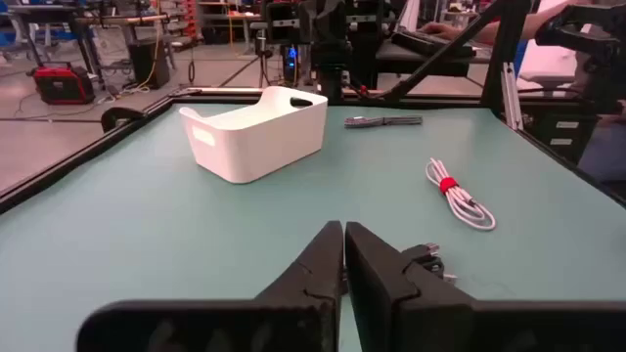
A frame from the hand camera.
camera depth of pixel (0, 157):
219 cm
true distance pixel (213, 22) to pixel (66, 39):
170 cm
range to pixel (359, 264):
8 cm
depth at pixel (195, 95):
82 cm
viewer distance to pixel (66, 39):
359 cm
